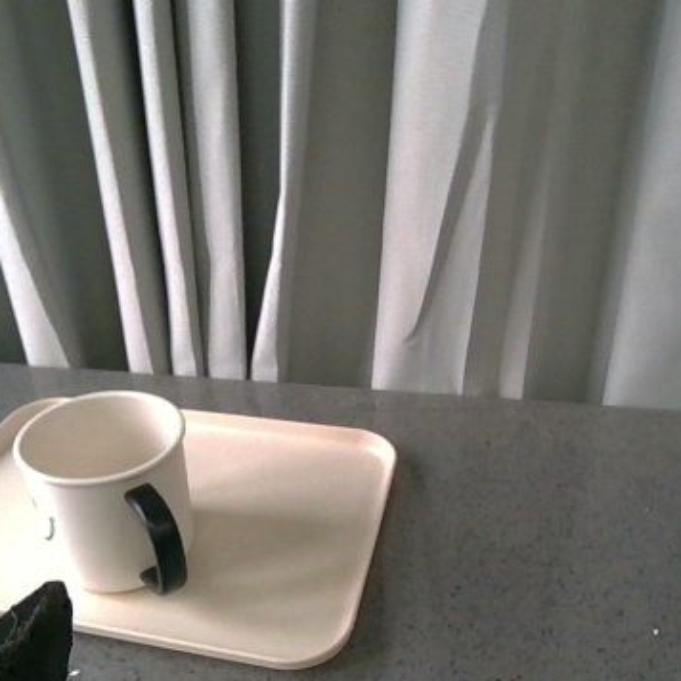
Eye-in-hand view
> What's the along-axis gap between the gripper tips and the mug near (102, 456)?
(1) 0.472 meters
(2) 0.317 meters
(2)
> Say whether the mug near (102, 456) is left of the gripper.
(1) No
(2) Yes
(2)
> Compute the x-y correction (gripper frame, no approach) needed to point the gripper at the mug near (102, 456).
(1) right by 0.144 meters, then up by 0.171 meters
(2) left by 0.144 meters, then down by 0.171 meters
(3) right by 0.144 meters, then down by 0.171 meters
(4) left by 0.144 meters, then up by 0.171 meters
(2)
